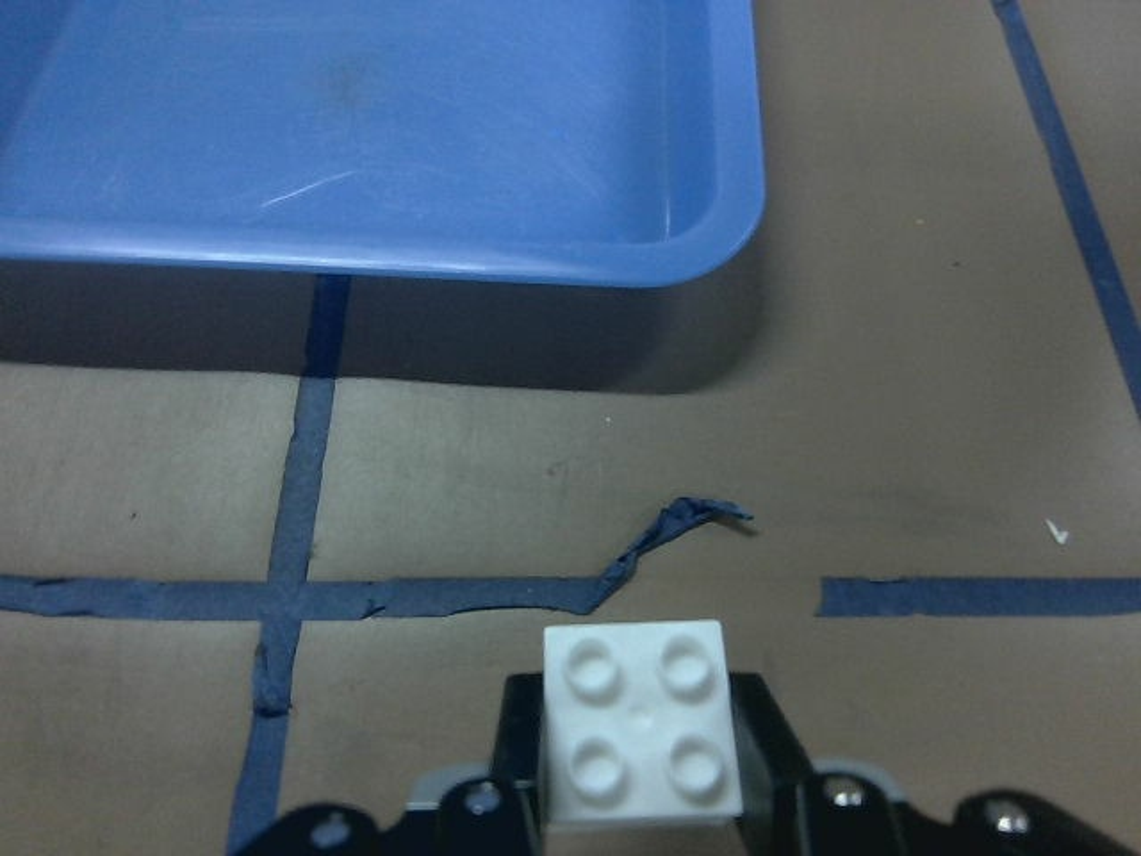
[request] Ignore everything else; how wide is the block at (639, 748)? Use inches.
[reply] approx. 1.3 inches
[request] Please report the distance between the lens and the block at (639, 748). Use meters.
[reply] approx. 0.139 meters
